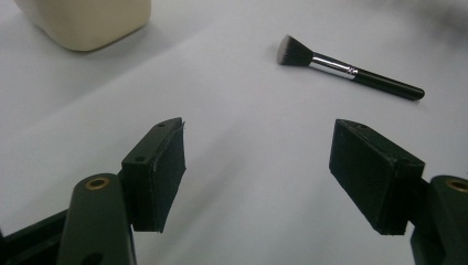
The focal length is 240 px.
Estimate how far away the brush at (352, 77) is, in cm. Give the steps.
Physical size ≈ 12.8 cm
Edges: (279, 47), (397, 96)
Size in the image = √((397 − 279)² + (96 − 47)²) = 128 px
Depth = focal length × physical size / size in the image = 240 × 12.8 / 128 = 24.0 cm
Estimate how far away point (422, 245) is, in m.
0.065
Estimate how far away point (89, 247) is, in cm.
5.0
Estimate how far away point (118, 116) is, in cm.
16.9
